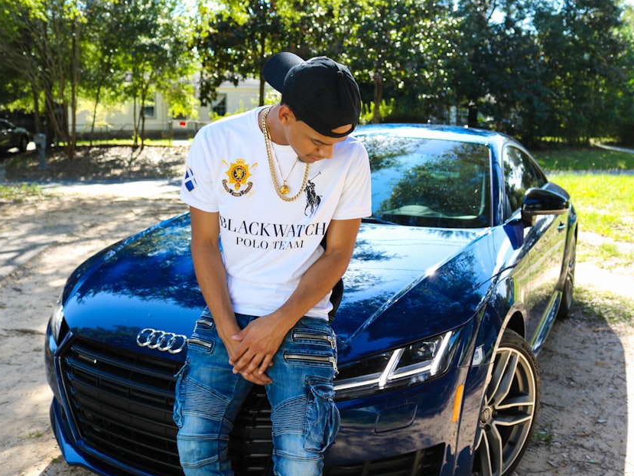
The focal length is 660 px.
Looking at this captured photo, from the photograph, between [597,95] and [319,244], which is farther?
[597,95]

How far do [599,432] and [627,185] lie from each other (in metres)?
11.5

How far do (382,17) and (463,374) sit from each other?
50.9 ft

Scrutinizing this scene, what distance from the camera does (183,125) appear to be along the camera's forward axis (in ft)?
112

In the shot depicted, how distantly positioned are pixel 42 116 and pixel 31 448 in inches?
1274

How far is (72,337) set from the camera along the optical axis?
2598mm

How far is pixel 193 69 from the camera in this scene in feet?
69.6

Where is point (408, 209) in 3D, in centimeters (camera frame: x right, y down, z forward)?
(50, -16, 358)

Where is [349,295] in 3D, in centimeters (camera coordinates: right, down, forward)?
(13, 22, 255)

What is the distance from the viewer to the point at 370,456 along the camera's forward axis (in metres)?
2.14

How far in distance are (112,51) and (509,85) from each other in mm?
15351

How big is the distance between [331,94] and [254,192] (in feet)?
1.32

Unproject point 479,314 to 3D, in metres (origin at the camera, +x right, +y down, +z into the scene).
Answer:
(0.61, 0.29, 2.47)

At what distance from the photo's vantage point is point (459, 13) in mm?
25401

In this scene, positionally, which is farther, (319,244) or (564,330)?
(564,330)

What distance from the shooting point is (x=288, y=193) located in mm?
2018

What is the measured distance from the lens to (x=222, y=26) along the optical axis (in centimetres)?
1727

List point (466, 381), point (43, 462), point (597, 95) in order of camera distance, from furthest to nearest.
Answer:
point (597, 95) > point (43, 462) > point (466, 381)

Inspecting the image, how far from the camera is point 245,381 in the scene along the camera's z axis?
204 cm

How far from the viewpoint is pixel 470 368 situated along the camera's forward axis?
2.34 metres

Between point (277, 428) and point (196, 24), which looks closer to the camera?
point (277, 428)

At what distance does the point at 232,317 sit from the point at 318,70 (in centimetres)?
78

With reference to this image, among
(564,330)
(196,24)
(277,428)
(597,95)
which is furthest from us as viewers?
(597,95)
